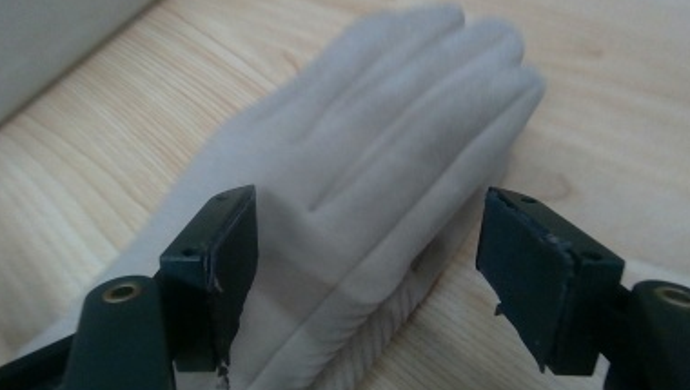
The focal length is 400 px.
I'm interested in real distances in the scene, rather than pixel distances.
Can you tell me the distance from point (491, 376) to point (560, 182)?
0.07 meters

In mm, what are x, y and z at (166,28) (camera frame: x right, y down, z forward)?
(-105, -98, 226)

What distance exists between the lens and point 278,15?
0.21 meters

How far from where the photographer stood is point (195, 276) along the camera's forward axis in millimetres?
64

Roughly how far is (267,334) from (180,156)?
0.11 metres

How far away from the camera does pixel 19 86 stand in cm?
20.5

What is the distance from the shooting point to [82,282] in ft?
0.50

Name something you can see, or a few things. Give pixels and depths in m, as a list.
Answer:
- tan glove (382, 133): 0.104 m

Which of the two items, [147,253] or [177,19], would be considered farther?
[177,19]

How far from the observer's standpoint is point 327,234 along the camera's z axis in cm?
9.6

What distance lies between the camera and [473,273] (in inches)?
4.50

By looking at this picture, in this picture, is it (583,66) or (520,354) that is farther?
(583,66)

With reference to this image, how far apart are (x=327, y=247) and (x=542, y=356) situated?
0.160ft

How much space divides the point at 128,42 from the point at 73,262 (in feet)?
0.45

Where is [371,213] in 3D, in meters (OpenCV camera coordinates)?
(0.006, 0.004, 0.096)

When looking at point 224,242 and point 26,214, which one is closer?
point 224,242

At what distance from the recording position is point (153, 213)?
0.16 m

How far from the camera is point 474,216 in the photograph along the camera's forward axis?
4.68 inches
